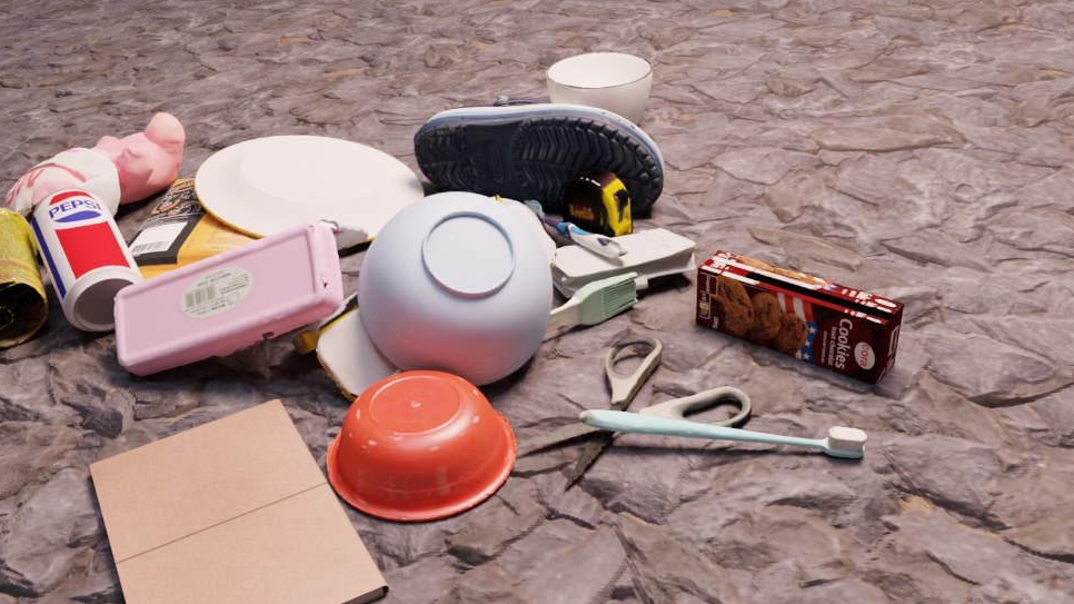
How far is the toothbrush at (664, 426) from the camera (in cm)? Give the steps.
Edges: (586, 424), (863, 444)
Physical size across the view ≈ 18.2 cm
Apparent size = √((863 - 586)² + (444 - 424)²) = 278 px
Focal length ≈ 1020 px
Distance from the camera = focal length × physical size / apparent size = 1020 × 18.2 / 278 = 66.8 cm
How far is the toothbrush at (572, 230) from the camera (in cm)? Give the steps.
Edges: (522, 202), (626, 253)
Physical size across the view ≈ 10.2 cm
Apparent size = √((626 - 522)² + (253 - 202)²) = 116 px
Distance from the camera = focal length × physical size / apparent size = 1020 × 10.2 / 116 = 89.7 cm
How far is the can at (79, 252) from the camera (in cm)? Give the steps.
Edges: (50, 194), (114, 328)
Physical size across the view ≈ 13.0 cm
Apparent size = √((114 - 50)² + (328 - 194)²) = 148 px
Distance from the camera = focal length × physical size / apparent size = 1020 × 13.0 / 148 = 89.6 cm
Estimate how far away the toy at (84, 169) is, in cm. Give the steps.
Edges: (5, 205), (185, 132)
Physical size across the view ≈ 19.9 cm
Apparent size = √((185 - 5)² + (205 - 132)²) = 194 px
Distance from the camera = focal length × physical size / apparent size = 1020 × 19.9 / 194 = 104.6 cm
